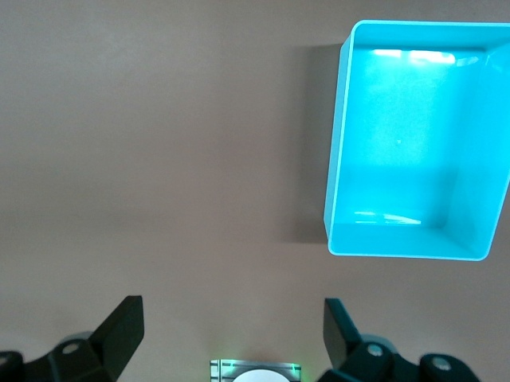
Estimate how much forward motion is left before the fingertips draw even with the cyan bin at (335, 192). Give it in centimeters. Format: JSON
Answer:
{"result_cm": 27.9}
